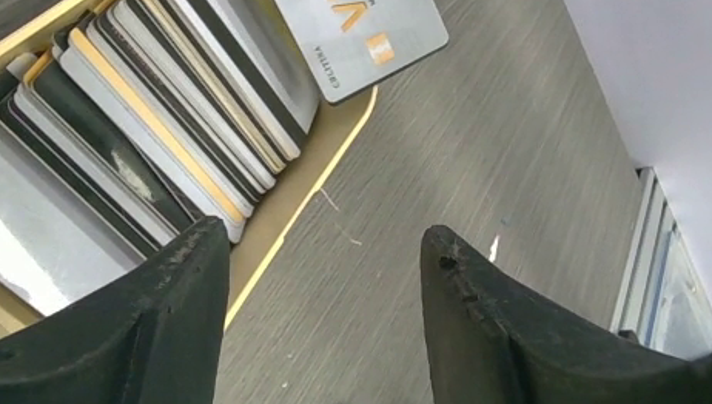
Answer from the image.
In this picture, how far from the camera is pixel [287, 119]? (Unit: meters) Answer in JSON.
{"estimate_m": 0.256}
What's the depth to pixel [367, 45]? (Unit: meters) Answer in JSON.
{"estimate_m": 0.247}
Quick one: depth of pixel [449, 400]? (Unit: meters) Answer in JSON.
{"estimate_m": 0.110}
